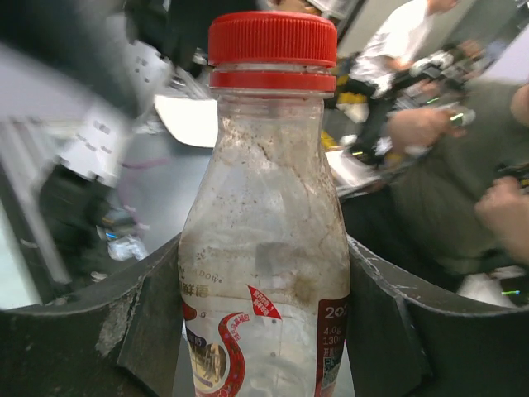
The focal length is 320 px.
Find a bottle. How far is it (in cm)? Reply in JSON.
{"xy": [263, 255], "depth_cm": 10.6}
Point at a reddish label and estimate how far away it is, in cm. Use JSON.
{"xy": [331, 310], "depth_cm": 11.2}
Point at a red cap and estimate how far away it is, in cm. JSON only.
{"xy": [252, 36], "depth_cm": 9.4}
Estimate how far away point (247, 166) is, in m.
0.108
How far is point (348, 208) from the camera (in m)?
0.966
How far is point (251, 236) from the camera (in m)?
0.106
